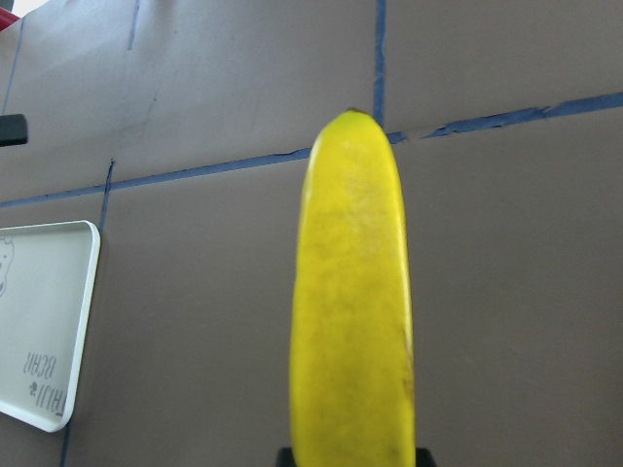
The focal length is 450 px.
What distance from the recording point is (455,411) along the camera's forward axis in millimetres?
309

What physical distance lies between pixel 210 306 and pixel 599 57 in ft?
1.268

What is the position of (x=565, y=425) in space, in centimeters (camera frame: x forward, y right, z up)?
(27.2, 15.3, -11.8)

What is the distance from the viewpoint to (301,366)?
0.126 metres

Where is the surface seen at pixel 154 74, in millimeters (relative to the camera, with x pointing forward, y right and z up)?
(597, -210, 209)

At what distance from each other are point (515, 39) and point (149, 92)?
45.0 cm

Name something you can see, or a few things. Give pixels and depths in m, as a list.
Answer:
- banana (351, 310): 0.122 m

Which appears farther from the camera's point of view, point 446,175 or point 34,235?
point 34,235

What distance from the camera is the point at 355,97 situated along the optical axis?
0.408 metres

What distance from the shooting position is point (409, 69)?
383 millimetres

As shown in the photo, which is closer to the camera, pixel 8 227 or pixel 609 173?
pixel 609 173

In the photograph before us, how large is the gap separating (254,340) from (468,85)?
11.21 inches

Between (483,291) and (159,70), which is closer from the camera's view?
(483,291)

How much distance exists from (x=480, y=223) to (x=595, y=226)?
7.1cm

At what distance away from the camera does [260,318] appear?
16.44 inches

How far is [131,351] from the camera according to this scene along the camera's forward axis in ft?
1.674

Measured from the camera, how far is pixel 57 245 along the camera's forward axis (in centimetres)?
64.3

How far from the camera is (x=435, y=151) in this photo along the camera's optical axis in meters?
0.355
